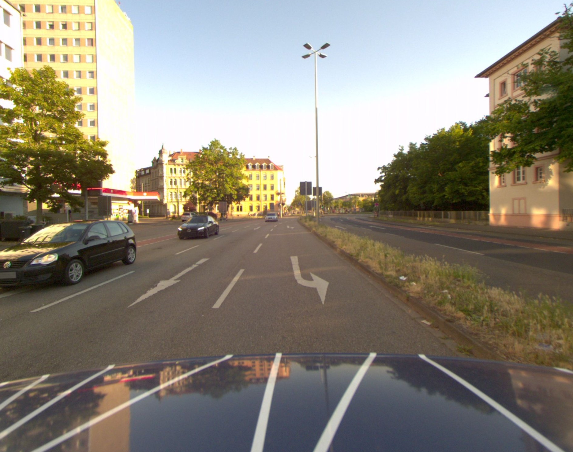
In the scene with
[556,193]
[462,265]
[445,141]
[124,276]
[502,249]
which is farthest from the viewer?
[445,141]

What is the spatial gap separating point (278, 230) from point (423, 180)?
19784mm

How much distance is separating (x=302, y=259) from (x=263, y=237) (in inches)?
346

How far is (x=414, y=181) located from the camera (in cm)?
3453

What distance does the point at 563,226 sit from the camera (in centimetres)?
1761

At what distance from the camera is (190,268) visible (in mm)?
8483

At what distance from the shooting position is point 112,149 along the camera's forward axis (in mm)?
49889

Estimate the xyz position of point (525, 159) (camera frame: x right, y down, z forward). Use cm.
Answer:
(1439, -401, 1713)

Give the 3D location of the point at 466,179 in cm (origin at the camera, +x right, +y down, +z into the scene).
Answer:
(1843, -483, 2914)

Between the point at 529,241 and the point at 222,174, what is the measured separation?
51.4 metres

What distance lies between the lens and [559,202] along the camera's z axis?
17.8 metres

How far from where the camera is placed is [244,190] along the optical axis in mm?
55163

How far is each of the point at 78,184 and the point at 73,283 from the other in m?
15.9

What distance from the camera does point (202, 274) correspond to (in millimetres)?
7575

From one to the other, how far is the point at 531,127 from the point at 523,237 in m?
6.33

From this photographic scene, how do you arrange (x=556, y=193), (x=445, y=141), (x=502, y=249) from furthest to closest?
(x=445, y=141)
(x=556, y=193)
(x=502, y=249)

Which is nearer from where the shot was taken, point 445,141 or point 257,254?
point 257,254

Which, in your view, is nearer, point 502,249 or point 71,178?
point 502,249

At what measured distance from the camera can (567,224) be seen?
17.4m

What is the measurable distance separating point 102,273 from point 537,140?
22.5 meters

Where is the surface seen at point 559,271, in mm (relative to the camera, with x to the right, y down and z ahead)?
(6996, 1157, 7423)

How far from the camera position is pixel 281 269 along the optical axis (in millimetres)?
7961

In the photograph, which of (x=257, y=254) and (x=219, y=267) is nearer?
(x=219, y=267)
